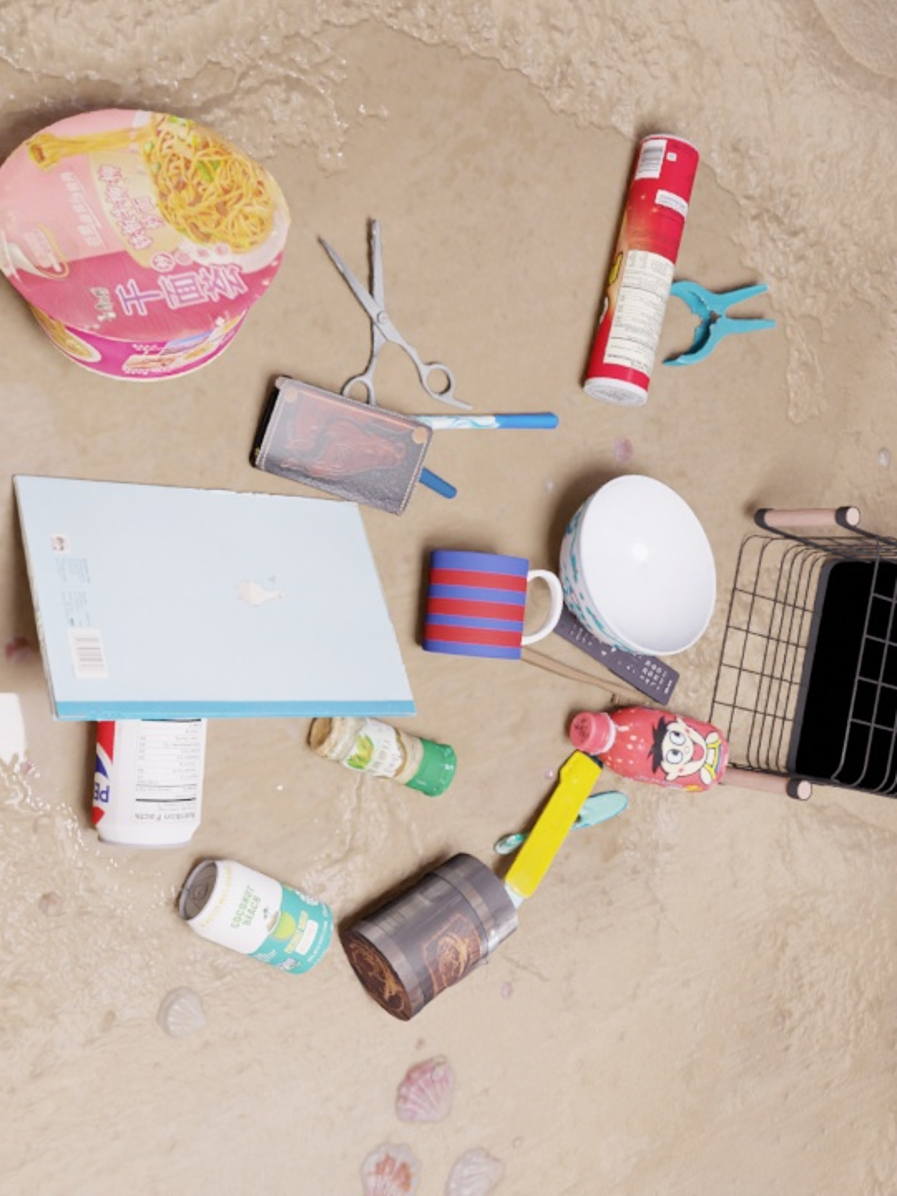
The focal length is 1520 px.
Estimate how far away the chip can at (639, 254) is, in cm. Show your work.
Edges: (670, 136), (612, 403)
Physical span across the view ≈ 22.3 cm
Apparent span = √((670 - 612)² + (403 - 136)²) = 273 px
Distance = focal length · physical span / apparent span = 1520 · 22.3 / 273 = 124.2 cm
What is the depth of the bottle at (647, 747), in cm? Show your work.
Edges: (566, 730), (727, 759)
Physical span across the view ≈ 13.5 cm
Apparent span = √((727 - 566)² + (759 - 730)²) = 164 px
Distance = focal length · physical span / apparent span = 1520 · 13.5 / 164 = 125.1 cm
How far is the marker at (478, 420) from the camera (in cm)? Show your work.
Edges: (419, 421), (559, 421)
Physical span across the view ≈ 10.9 cm
Apparent span = 559 - 419 = 140 px
Distance = focal length · physical span / apparent span = 1520 · 10.9 / 140 = 118.3 cm
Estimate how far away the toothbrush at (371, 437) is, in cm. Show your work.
Edges: (265, 430), (456, 492)
Physical span across the view ≈ 14.8 cm
Apparent span = √((456 - 265)² + (492 - 430)²) = 201 px
Distance = focal length · physical span / apparent span = 1520 · 14.8 / 201 = 111.9 cm
